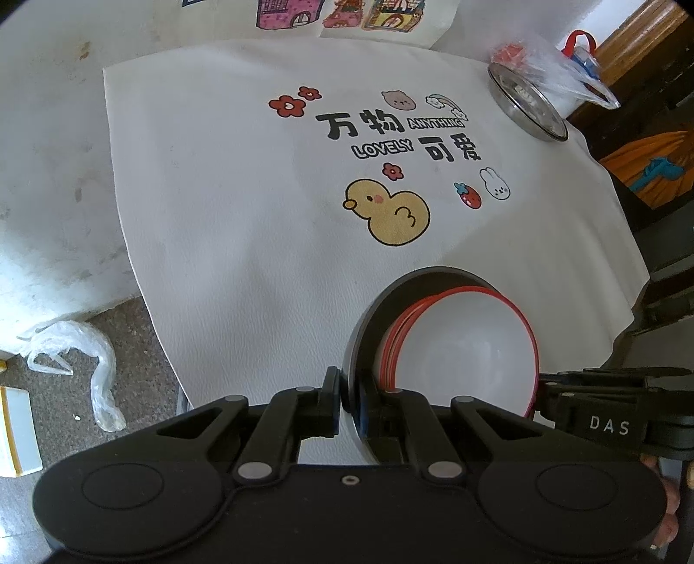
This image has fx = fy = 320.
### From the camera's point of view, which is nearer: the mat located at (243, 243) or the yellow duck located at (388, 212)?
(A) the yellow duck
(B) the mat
(B) the mat

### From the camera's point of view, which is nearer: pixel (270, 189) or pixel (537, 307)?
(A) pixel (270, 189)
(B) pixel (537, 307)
(A) pixel (270, 189)

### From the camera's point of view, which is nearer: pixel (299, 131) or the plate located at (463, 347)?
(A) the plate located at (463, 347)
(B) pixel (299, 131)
(A) the plate located at (463, 347)

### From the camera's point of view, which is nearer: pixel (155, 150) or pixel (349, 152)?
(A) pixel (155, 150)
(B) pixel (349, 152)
(A) pixel (155, 150)

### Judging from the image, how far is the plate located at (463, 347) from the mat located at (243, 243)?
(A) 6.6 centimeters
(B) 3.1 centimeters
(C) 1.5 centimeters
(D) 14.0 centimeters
(D) 14.0 centimeters

